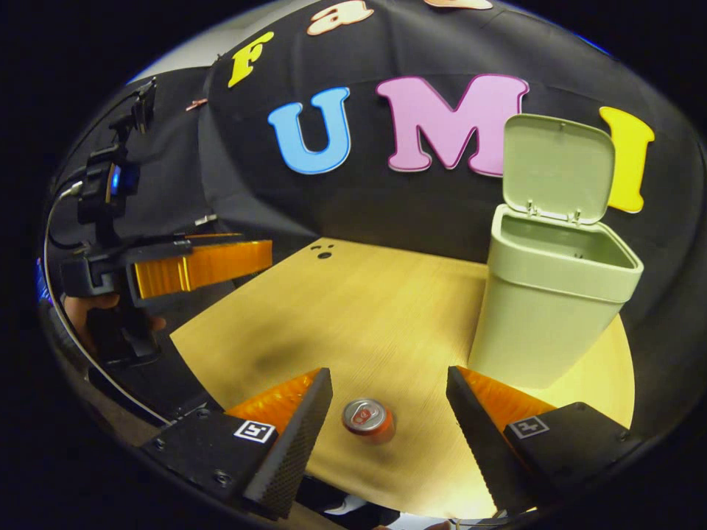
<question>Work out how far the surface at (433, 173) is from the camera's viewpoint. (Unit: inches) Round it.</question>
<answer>20 inches</answer>
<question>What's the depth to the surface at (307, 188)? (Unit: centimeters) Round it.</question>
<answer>75 centimeters</answer>
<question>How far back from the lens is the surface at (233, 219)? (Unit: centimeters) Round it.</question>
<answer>88 centimeters</answer>
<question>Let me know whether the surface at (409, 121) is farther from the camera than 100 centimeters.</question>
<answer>no</answer>
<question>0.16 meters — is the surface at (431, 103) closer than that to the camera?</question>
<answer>no</answer>
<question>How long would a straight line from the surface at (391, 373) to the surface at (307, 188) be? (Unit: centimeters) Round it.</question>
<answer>67 centimeters</answer>
